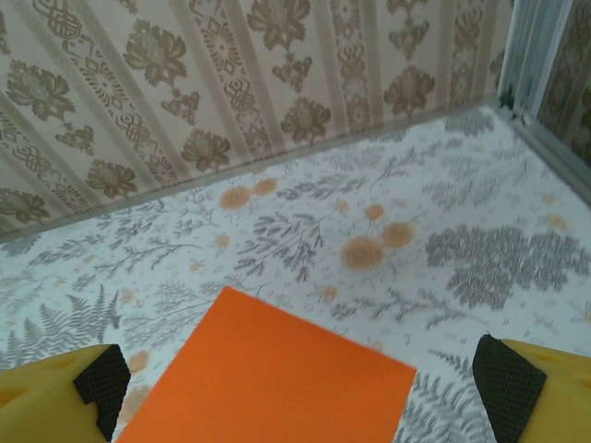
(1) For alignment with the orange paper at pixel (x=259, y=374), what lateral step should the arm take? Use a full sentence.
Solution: To line the gripper up with the orange paper at pixel (x=259, y=374), it needs to move 32mm left.
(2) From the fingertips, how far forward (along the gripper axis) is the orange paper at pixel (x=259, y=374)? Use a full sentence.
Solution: In the gripper's forward direction, the gap from the tips to the orange paper at pixel (x=259, y=374) measures 151mm.
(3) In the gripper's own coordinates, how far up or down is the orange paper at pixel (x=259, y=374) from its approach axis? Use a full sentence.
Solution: In the wrist view, the vertical jog that puts the tool tip in line with the orange paper at pixel (x=259, y=374) is 173mm down.
